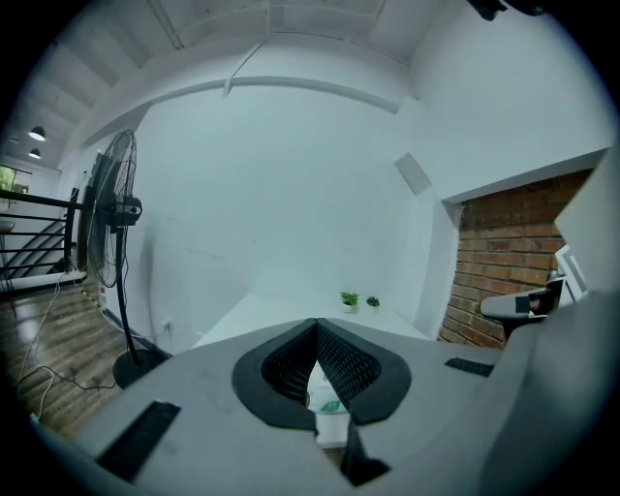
pixel column 195, row 161 camera range (inches): 25.4
pixel column 294, row 341 depth value (inches): 2.9
pixel column 204, row 213 camera range (inches): 25.9
d(pixel column 234, row 226, pixel column 180, row 201) (inches): 15.7
farther of pixel column 234, row 226 and pixel column 313, row 314: pixel column 234, row 226
pixel column 415, row 186 observed depth (inches): 27.4
